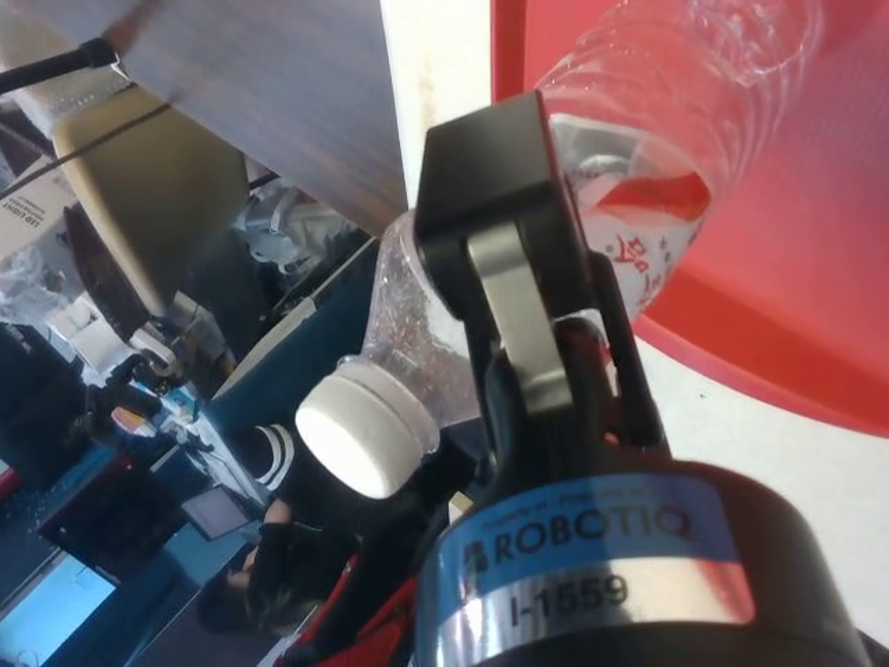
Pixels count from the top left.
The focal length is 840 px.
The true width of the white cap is 35mm.
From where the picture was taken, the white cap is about 219mm away.
